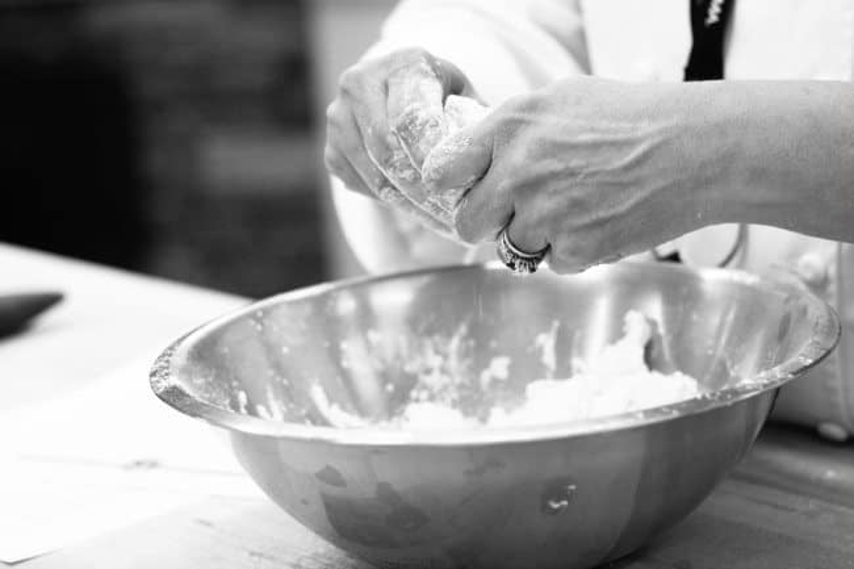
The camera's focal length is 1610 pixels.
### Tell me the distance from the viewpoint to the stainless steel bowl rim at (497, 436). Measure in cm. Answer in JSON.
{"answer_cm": 68.4}

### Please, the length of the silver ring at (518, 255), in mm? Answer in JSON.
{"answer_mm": 24}

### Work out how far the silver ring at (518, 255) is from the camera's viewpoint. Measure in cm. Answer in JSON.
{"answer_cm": 78.9}

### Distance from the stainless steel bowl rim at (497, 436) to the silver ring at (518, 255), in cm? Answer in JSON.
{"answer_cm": 13.2}

